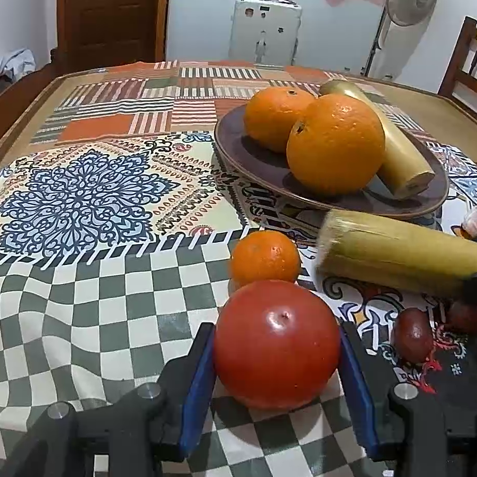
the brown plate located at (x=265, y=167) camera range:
0.229 meters.
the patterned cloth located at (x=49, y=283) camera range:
0.143 meters.
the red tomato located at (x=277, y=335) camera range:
0.095 meters.
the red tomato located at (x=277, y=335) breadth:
0.042 meters.
